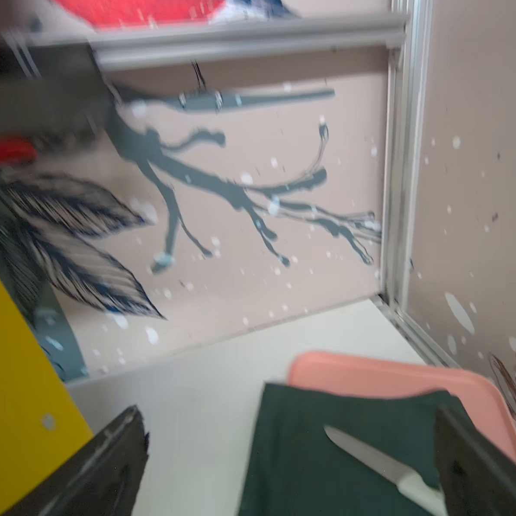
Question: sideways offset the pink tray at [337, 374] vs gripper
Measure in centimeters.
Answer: It comes to 7.3 centimeters to the right.

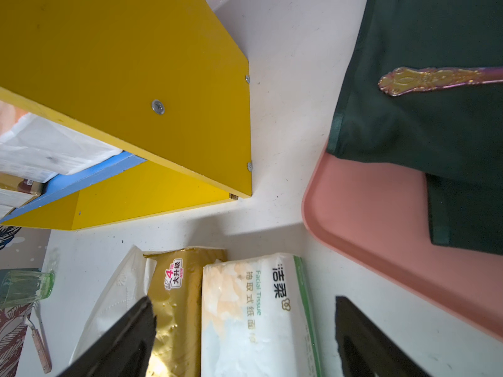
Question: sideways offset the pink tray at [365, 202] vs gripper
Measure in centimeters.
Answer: It comes to 10.8 centimeters to the right.

